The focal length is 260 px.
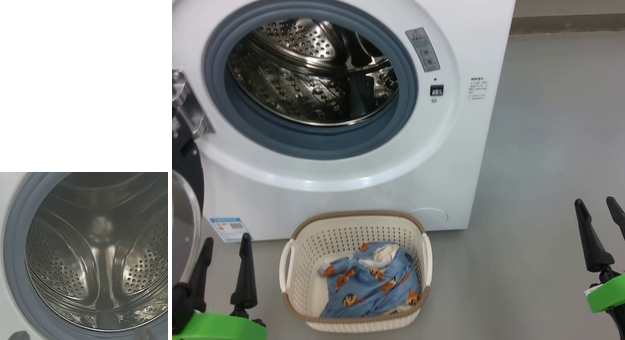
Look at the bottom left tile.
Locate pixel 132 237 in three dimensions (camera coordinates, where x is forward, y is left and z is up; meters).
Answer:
(0.738, -0.133, 0.048)

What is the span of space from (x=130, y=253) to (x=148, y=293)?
0.133 metres

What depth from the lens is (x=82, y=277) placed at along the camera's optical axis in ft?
2.527

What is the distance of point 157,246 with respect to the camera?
2.470 ft

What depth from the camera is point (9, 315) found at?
397mm

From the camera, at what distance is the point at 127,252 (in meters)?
0.750

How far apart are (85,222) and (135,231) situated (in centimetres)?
13.8

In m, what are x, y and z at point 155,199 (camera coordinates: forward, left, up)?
(0.707, -0.185, 0.142)

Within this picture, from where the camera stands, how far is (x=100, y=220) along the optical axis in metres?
0.721

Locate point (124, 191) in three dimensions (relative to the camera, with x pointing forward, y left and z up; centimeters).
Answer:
(69.9, -10.2, 15.9)

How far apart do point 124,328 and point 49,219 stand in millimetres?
366

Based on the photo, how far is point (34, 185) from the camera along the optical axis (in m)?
0.351

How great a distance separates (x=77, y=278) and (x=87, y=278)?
0.030 metres

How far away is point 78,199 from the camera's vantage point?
2.316 feet

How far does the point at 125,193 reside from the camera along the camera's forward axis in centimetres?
70.0

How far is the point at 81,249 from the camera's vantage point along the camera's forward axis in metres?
0.746
